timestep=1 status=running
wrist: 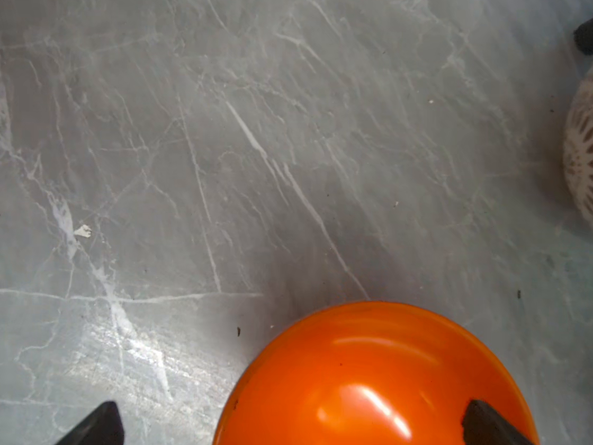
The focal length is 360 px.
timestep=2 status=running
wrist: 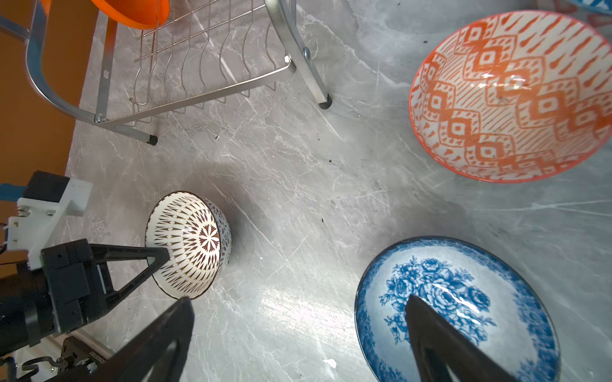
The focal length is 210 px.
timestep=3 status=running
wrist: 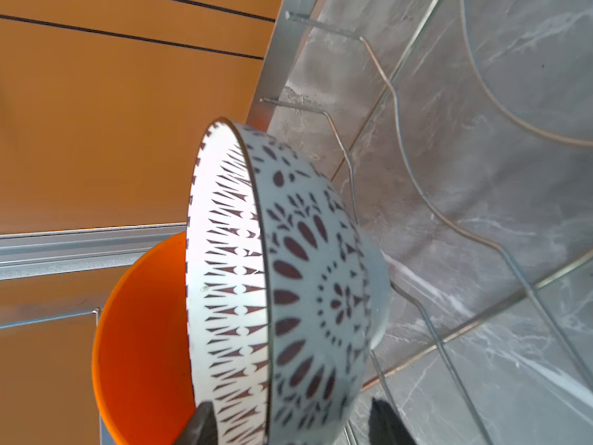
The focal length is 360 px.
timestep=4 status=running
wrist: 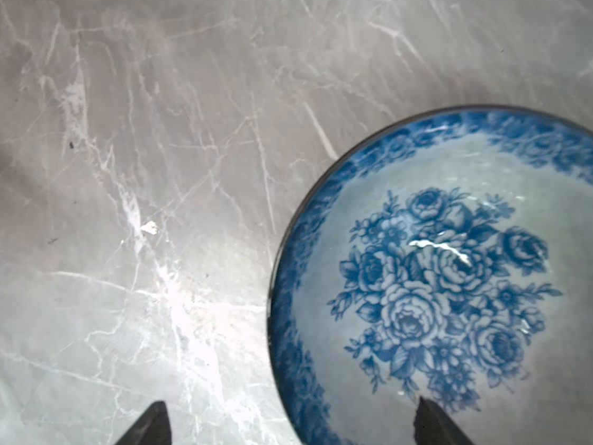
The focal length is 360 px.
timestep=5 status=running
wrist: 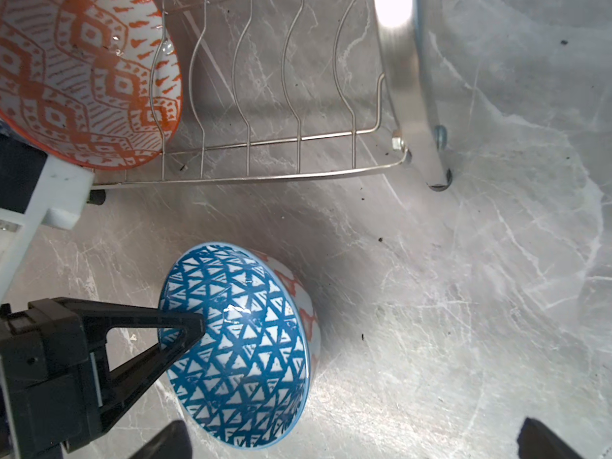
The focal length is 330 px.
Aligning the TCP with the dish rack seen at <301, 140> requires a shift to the left.
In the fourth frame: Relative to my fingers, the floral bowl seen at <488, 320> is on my right.
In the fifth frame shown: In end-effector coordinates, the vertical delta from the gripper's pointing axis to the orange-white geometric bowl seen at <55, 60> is 93 mm up.
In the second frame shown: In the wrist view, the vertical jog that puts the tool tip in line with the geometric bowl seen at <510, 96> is 69 mm up.
